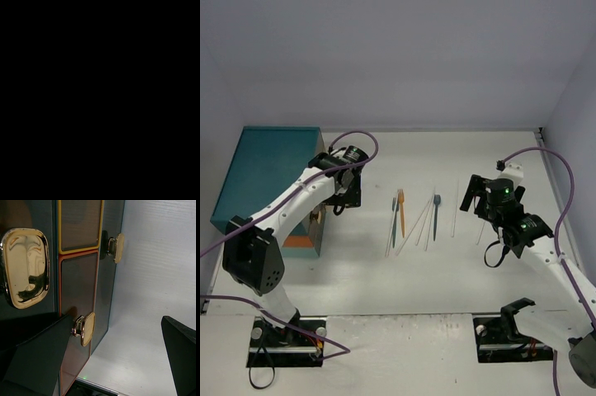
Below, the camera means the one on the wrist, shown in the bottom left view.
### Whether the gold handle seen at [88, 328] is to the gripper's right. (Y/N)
N

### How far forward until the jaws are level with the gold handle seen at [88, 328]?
0.6cm

